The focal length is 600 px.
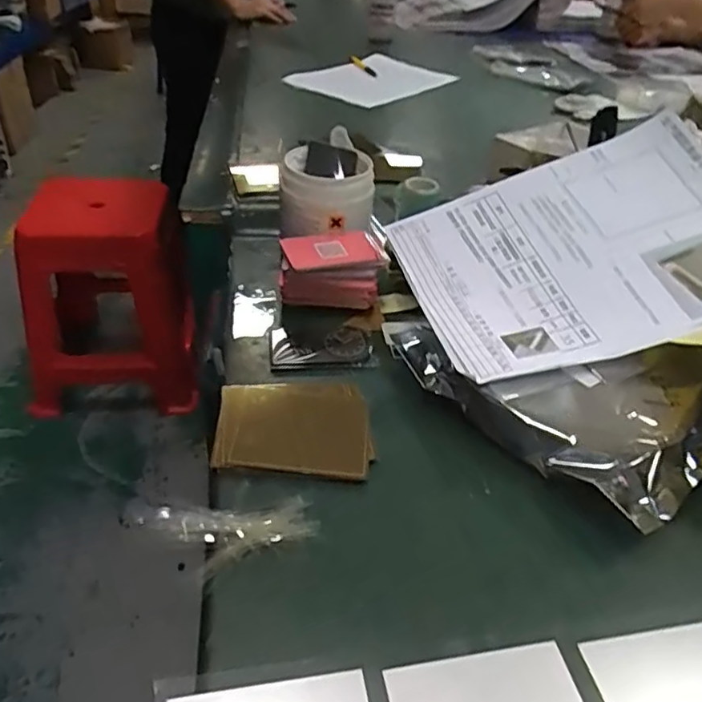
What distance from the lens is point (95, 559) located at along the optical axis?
1.128 metres

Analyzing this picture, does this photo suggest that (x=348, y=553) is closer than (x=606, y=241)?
Yes

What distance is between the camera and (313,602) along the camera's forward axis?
0.346 meters

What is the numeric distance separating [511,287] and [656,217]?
0.466 ft

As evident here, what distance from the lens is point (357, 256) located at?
549 millimetres

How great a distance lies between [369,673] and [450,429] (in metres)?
0.183

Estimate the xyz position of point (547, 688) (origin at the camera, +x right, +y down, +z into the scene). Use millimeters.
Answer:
(104, 178, 323)

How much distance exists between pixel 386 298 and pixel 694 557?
0.326 m

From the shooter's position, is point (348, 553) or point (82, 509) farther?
point (82, 509)

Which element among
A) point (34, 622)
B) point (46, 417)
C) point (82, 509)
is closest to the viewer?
point (34, 622)

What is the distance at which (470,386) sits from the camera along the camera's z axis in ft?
1.511

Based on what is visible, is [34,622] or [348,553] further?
[34,622]

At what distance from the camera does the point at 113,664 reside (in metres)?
1.013

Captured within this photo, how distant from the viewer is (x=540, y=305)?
0.495 metres

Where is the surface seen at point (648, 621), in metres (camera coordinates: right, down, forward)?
(0.171, 0.155, 0.353)

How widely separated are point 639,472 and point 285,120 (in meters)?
0.841

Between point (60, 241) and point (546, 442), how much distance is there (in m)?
1.125

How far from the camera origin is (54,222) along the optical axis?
1251 millimetres

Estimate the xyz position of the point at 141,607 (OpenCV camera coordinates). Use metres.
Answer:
(-0.375, 0.459, 1.077)

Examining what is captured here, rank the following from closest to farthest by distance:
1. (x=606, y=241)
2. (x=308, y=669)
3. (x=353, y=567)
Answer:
(x=308, y=669) → (x=353, y=567) → (x=606, y=241)

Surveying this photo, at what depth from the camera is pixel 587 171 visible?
0.556m

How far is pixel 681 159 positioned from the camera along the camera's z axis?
0.546 meters

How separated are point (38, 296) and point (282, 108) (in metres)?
0.864
